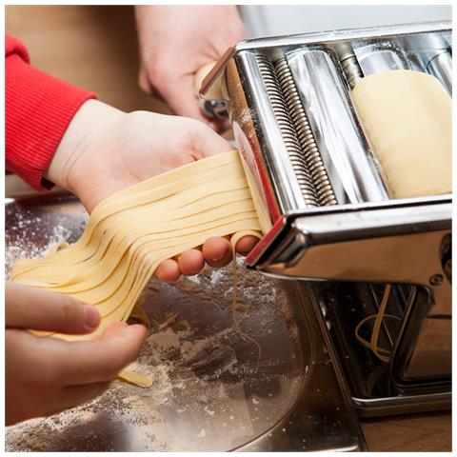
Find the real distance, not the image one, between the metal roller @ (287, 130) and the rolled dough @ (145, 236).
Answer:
132 mm
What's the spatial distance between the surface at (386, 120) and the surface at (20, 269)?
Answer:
308 mm
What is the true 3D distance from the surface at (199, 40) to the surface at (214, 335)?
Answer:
344 mm
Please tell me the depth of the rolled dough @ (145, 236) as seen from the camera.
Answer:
764 mm
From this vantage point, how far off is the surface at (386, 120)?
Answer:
732 mm
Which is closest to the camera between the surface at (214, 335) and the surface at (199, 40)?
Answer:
the surface at (214, 335)
